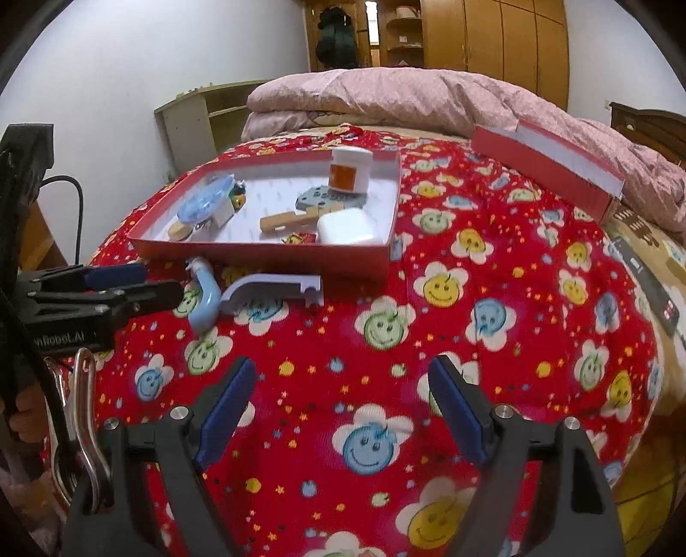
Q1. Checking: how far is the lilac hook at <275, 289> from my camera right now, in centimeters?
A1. Somewhere near 17.7 cm.

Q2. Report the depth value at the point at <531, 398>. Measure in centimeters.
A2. The point at <531, 398> sits about 11.0 cm away.

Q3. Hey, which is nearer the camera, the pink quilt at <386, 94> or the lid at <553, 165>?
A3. The lid, it seems.

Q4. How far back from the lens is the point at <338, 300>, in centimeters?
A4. It's about 18.0 cm away.

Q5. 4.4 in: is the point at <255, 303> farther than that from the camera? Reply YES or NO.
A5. YES.

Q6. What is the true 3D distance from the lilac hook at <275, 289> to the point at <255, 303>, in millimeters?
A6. About 22 mm, straight-line.

